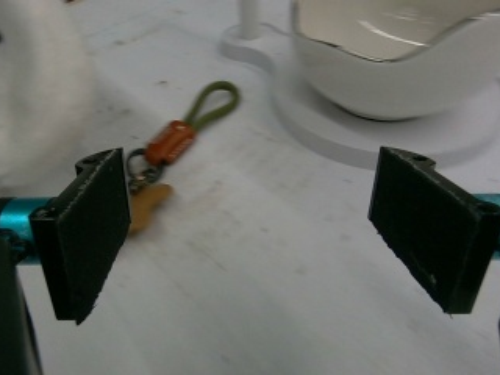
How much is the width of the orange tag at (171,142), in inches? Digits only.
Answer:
0.8
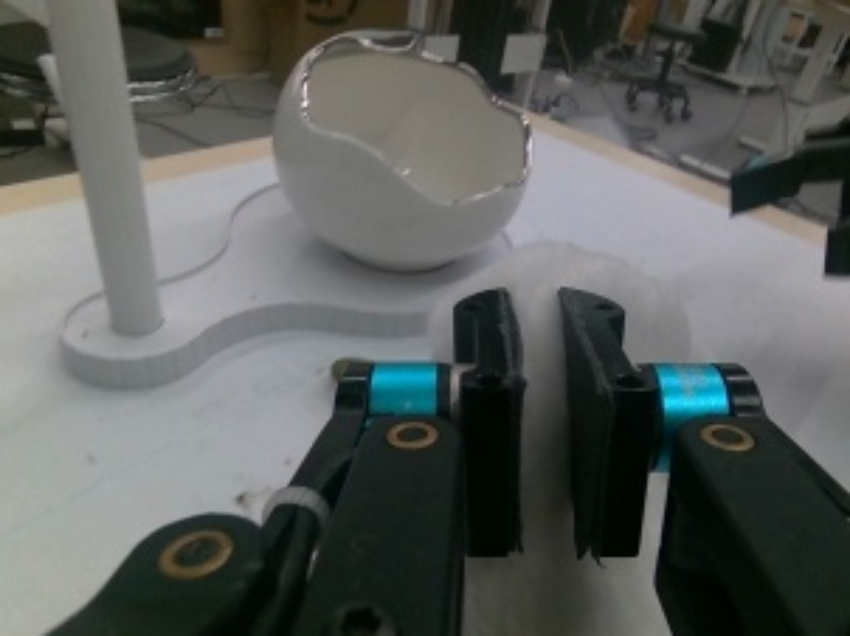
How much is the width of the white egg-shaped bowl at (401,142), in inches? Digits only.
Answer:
4.9
